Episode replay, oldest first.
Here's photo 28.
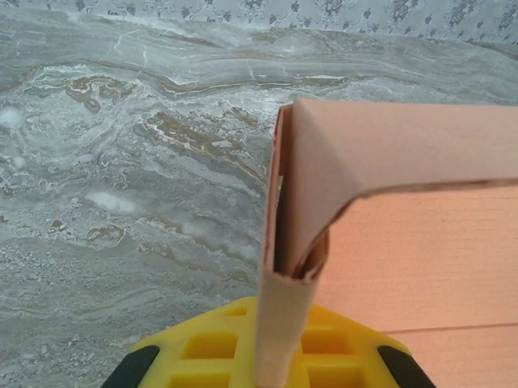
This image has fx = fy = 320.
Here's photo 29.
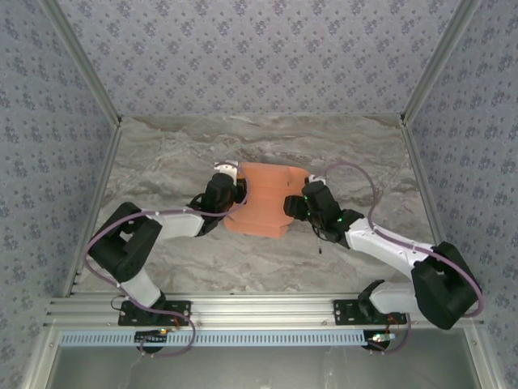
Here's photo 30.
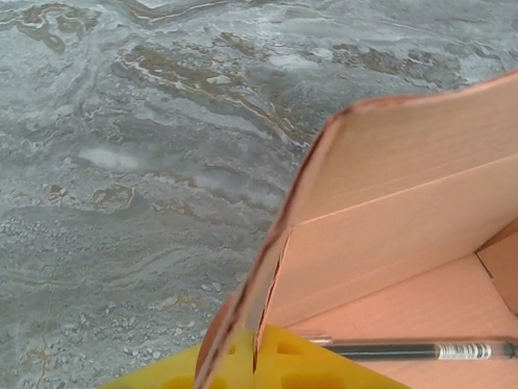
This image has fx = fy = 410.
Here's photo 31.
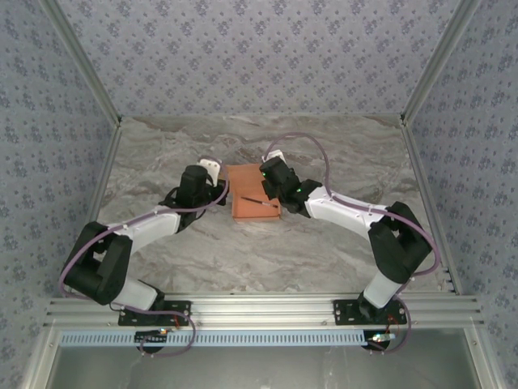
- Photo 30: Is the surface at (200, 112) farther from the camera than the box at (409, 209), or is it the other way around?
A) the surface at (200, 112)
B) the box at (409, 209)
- A) the surface at (200, 112)
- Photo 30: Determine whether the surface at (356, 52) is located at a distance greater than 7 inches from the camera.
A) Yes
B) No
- A) Yes
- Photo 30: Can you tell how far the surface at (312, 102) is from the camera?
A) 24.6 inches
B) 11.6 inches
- B) 11.6 inches
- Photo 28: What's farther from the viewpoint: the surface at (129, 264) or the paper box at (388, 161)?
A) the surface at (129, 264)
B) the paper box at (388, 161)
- A) the surface at (129, 264)
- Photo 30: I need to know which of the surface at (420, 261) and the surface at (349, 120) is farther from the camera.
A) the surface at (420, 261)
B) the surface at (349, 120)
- A) the surface at (420, 261)
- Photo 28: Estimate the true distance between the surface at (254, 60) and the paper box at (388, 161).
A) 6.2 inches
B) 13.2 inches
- B) 13.2 inches
